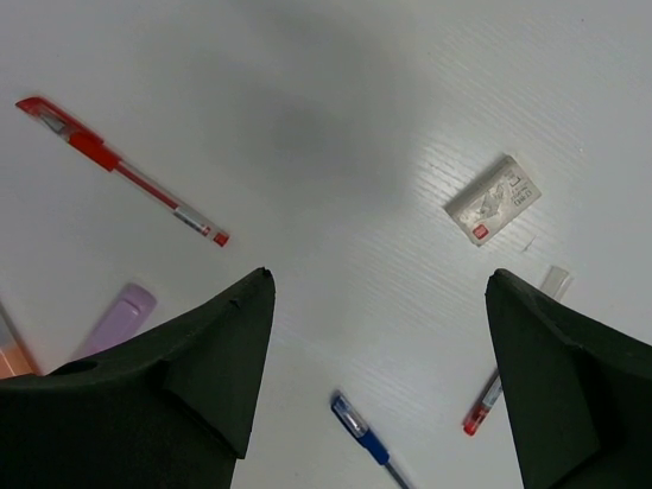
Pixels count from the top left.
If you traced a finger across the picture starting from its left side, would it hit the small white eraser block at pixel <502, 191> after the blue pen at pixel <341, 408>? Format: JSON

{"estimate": "yes"}

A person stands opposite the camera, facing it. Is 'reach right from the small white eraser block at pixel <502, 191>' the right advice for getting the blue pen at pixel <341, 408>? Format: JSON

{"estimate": "yes"}

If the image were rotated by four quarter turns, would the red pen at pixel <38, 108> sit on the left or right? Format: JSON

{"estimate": "left"}

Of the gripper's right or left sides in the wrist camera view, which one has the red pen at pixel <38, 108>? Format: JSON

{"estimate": "left"}

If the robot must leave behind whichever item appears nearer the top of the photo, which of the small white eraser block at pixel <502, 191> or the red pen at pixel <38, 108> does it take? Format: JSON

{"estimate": "the small white eraser block"}

